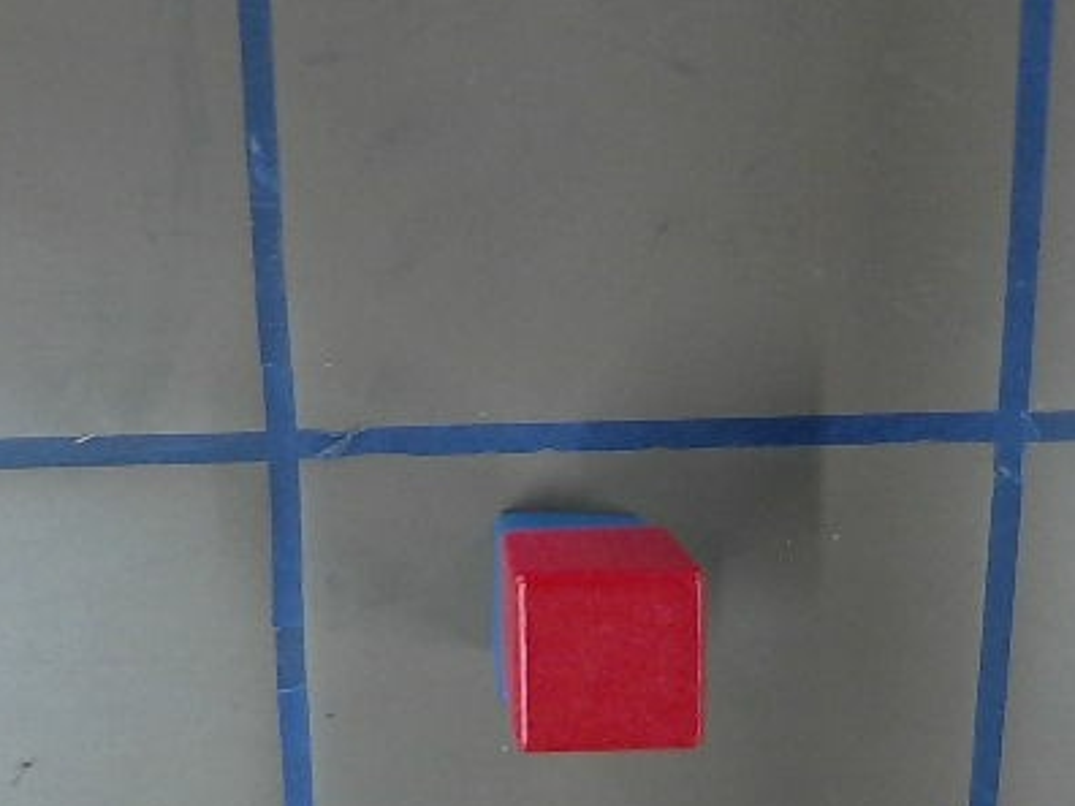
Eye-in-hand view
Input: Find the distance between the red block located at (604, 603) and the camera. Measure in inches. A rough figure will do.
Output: ~13 in.
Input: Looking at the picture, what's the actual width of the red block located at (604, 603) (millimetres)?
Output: ~52 mm.
